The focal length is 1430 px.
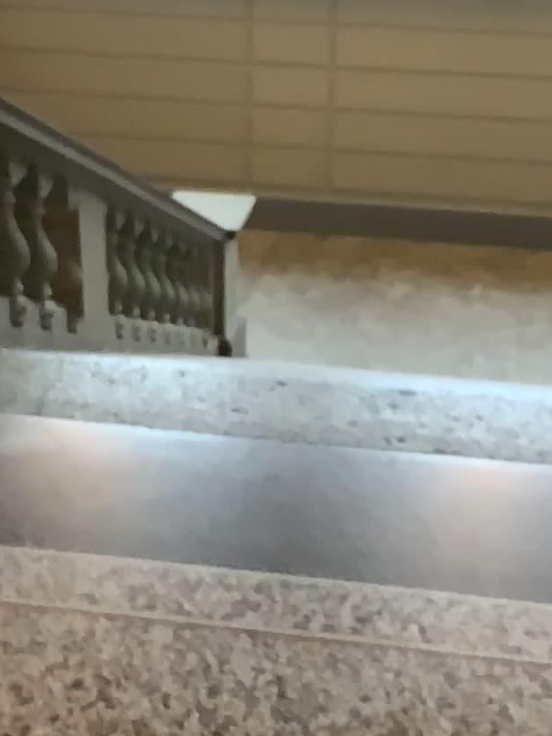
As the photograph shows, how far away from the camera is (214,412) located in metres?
3.24

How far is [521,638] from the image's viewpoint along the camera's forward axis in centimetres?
248

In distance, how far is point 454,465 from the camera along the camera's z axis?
9.88ft

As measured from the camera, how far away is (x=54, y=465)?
3.00 m

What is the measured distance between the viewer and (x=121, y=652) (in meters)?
2.43

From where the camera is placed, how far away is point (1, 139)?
410 centimetres

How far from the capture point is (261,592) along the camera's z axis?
2604mm

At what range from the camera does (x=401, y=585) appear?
2.63m
